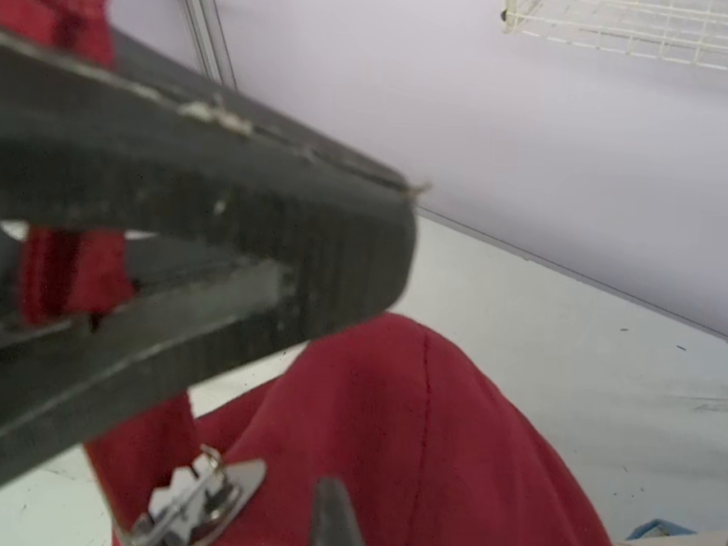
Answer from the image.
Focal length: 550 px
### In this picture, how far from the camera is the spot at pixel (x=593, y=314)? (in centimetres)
54.5 centimetres

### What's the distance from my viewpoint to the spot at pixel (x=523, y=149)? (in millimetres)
538 millimetres

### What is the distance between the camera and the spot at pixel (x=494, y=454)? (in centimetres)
14.3 centimetres

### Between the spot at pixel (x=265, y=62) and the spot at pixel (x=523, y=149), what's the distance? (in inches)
13.6 inches

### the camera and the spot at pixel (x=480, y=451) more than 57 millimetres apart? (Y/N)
Y

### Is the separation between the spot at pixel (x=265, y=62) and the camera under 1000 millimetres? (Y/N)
Y

